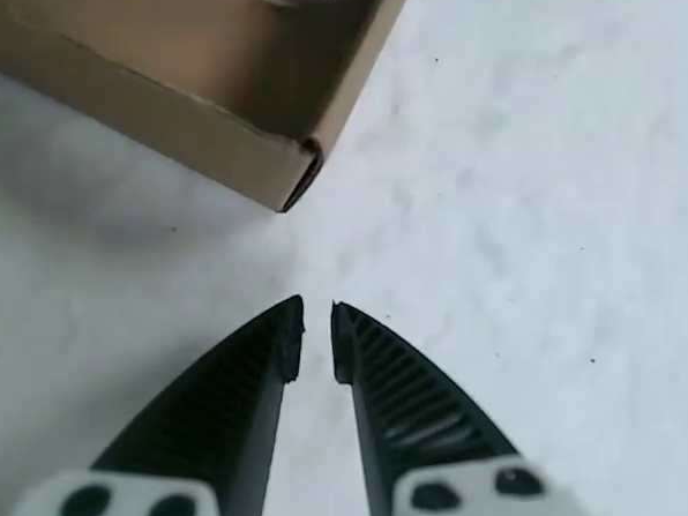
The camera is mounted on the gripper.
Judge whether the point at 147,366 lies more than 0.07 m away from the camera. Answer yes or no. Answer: Yes.
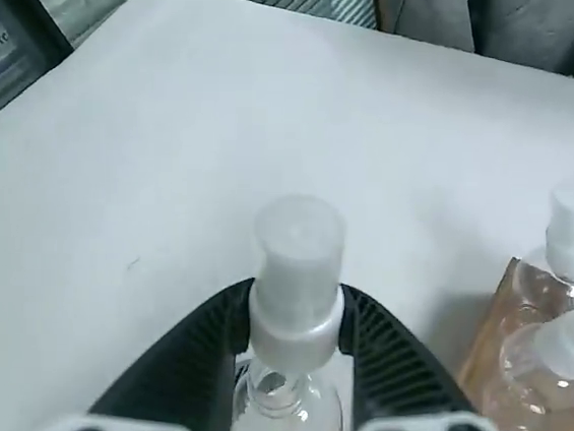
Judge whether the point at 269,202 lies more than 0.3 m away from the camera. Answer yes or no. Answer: Yes.
